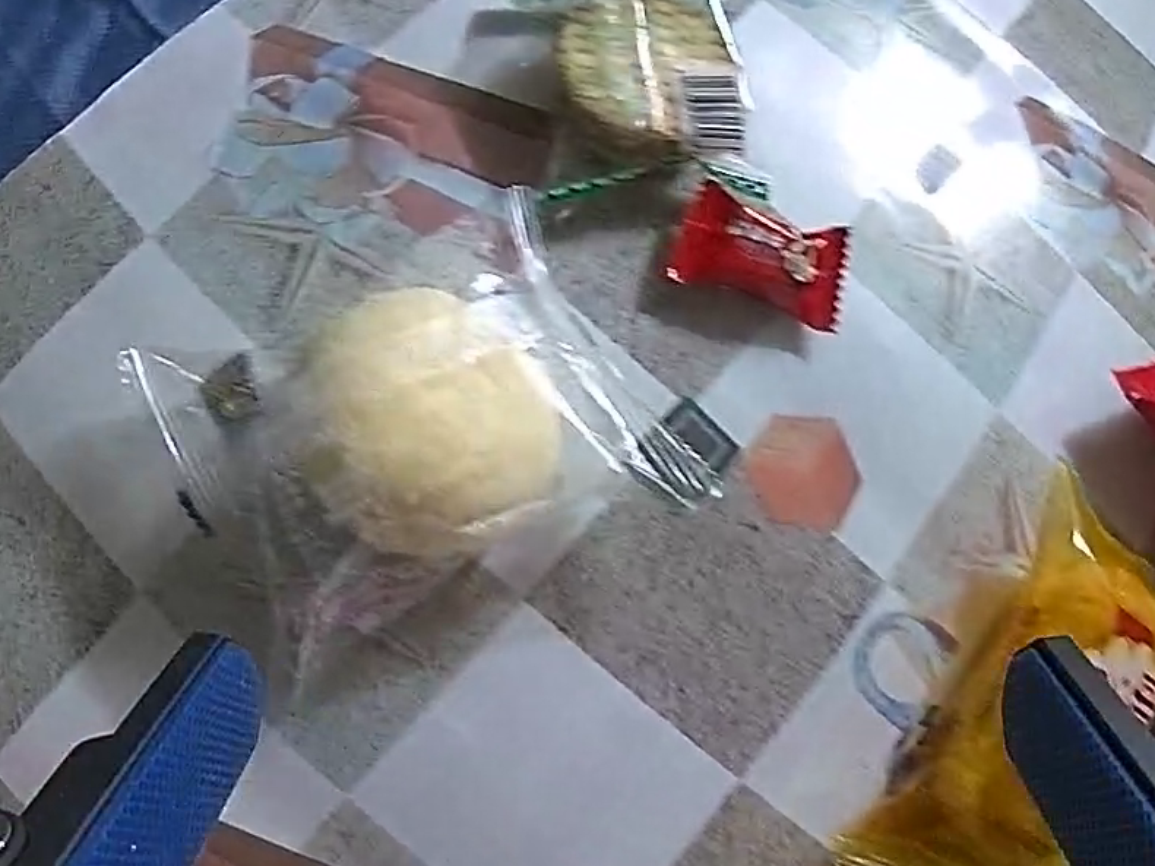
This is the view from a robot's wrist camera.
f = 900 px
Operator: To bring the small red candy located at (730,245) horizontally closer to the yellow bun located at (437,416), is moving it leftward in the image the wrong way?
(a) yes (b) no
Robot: b
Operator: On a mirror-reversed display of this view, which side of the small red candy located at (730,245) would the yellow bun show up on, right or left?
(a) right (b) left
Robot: a
